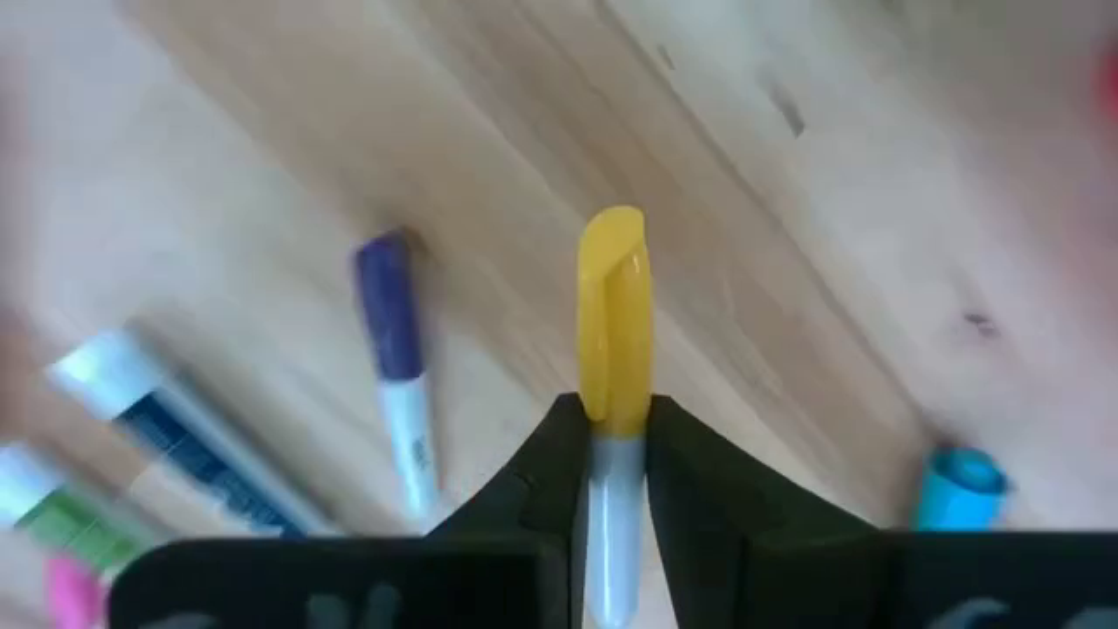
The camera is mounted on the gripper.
Suppose a caption reads 'the purple marker near 381,255 appears on the right side of the yellow marker near 615,278'. Is the caption in error?
Answer:
Yes.
Which side edge of the image does the yellow marker near 615,278 fail to be nearer to than the purple marker near 381,255, right or left?
Answer:
Left.
